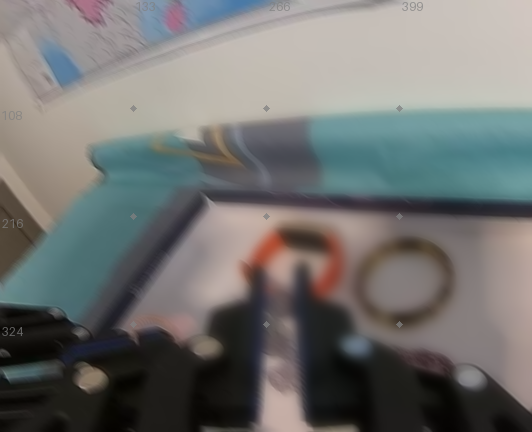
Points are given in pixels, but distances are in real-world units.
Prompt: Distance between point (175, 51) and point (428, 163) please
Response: ~28.2 cm

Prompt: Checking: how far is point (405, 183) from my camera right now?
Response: ~30.4 cm

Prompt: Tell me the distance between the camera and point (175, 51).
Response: ~36.5 cm

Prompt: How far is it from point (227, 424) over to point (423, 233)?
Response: ~20.3 cm

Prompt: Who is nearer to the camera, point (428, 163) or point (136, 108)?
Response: point (428, 163)

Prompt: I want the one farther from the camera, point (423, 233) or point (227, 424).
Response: point (423, 233)

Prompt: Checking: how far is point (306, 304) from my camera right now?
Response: ~9.7 cm

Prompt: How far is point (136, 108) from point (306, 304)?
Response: ~46.2 cm

